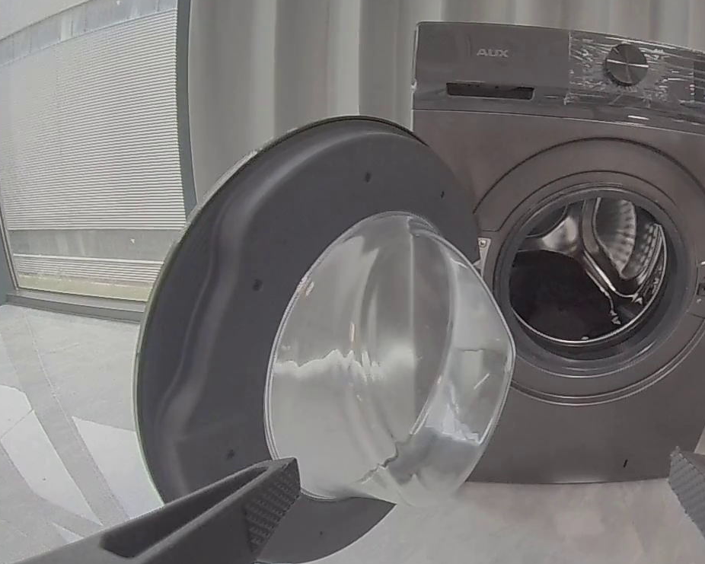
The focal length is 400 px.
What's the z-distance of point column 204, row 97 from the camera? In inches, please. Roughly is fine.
39 inches
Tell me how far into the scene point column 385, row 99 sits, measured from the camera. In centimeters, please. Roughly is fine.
91 centimeters
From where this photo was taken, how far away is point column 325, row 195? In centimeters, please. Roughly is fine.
30 centimeters
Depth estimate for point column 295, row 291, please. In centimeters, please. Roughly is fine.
30 centimeters
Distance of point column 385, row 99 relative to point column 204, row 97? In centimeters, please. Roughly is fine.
48 centimeters
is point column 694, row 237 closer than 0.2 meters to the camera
no
